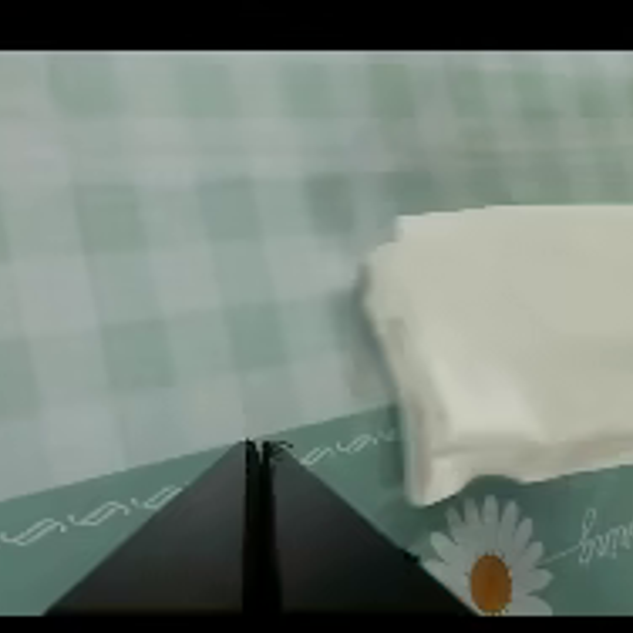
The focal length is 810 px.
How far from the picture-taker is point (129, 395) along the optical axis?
433 mm

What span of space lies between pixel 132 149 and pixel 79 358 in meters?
0.129

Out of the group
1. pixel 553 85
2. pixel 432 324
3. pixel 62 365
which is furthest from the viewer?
pixel 553 85

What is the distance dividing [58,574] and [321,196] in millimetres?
285

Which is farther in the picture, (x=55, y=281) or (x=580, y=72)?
(x=580, y=72)

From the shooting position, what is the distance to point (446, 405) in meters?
0.516

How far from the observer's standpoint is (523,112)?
0.670 meters

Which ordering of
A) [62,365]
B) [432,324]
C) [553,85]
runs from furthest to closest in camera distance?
[553,85] → [432,324] → [62,365]

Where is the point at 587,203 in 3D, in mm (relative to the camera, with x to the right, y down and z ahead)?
(225, -94, 691)

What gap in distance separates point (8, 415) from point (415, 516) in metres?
0.267

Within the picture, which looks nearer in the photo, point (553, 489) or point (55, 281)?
point (55, 281)

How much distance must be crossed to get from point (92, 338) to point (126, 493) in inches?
3.33

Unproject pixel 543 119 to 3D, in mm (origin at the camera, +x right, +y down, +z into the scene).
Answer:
(186, -162, 683)

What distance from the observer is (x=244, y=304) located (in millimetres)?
487

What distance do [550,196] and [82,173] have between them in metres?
0.387

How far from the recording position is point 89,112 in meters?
0.457

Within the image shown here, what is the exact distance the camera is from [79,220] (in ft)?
1.442

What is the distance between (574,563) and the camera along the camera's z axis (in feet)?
1.963

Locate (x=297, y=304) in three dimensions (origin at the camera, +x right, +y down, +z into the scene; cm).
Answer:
(-1.2, -0.7, 50.9)

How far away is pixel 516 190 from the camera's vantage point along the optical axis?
646mm

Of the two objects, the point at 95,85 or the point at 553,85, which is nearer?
the point at 95,85

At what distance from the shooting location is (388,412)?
20.92 inches

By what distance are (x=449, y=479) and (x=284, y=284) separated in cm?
16.8
